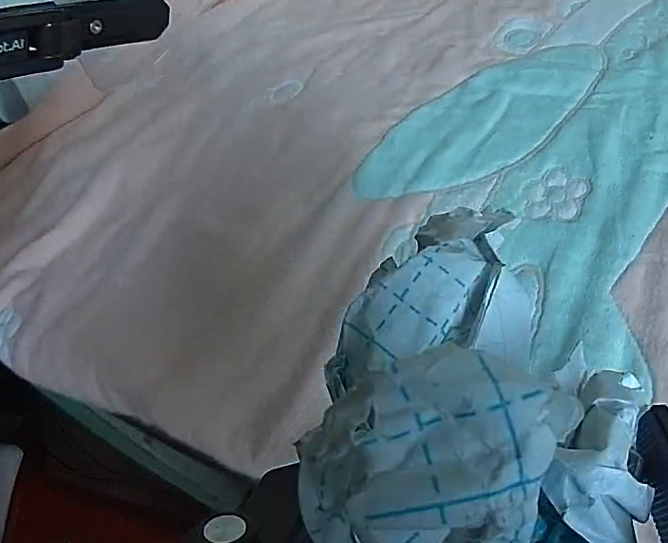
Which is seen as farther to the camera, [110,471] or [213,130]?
[110,471]

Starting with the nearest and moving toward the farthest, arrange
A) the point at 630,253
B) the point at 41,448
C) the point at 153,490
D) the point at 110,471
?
the point at 630,253 → the point at 41,448 → the point at 110,471 → the point at 153,490

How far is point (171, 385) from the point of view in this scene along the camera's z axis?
268 millimetres

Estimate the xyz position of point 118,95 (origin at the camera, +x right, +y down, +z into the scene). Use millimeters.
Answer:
(-204, -153, 492)

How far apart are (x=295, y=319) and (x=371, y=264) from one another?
0.05m

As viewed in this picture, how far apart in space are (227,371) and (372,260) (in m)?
0.09

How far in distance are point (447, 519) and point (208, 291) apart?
25.9 centimetres

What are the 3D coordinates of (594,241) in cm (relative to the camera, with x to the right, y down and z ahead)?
(13.1, -1.6, 27.4)

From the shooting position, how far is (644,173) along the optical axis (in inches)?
11.46

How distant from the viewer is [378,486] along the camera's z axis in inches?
3.11

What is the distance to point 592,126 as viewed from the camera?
32.5 centimetres

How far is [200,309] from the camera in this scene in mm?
311

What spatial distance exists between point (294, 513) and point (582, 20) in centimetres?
44.1

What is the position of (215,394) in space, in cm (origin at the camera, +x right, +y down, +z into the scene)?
(-5.7, 5.5, 26.4)

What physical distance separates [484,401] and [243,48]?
46.4cm

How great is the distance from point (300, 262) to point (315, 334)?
4.9 cm

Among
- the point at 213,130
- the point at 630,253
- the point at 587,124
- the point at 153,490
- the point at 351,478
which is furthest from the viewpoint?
the point at 153,490

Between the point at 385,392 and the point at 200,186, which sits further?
the point at 200,186

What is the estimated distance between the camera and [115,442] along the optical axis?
693 millimetres

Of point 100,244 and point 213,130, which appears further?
point 213,130

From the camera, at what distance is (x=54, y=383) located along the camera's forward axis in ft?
1.00

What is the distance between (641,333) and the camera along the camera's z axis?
0.23 m

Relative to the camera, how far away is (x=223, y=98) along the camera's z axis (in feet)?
1.44
